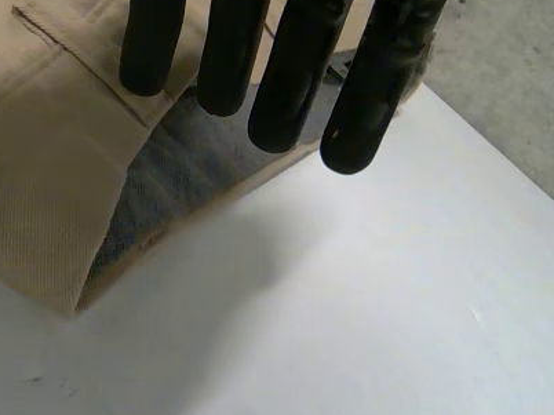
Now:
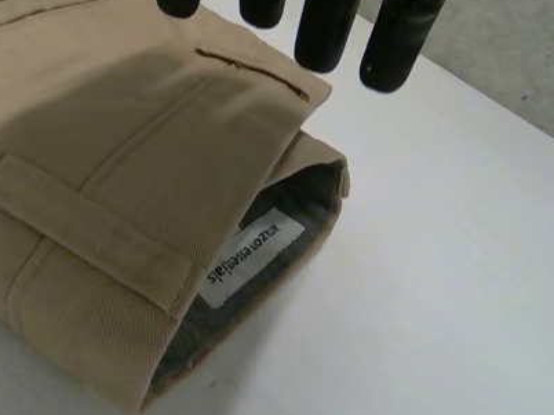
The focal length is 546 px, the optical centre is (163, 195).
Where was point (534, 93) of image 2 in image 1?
out of view
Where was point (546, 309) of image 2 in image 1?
out of view
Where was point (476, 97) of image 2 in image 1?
[509, 168]
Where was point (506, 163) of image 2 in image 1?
[532, 239]
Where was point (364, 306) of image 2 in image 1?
[313, 341]
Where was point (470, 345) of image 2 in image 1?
out of view
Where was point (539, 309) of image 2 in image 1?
[549, 408]
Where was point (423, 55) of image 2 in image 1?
[459, 115]
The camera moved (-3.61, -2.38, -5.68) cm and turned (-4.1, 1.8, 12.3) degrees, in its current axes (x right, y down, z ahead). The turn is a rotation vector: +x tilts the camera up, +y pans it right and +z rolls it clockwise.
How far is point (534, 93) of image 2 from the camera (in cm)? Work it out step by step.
Same point in image 1: out of view, so can't triangulate
Depth ≈ 56.0 cm
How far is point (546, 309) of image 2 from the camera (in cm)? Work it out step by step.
Same point in image 1: out of view, so can't triangulate
Depth ≈ 28.0 cm
